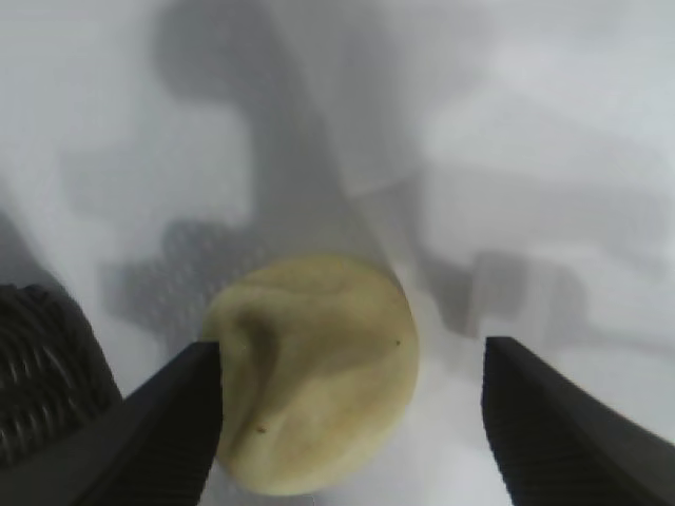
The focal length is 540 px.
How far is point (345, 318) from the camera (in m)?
0.13
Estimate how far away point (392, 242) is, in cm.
15.7
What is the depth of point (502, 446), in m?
0.11
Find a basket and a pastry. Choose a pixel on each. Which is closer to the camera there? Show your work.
Basket: at (42, 401), depth ≈ 17.2 cm
Pastry: at (317, 369), depth ≈ 12.5 cm
Compare the depths: 12.5 < 17.2
Closer to the camera: pastry
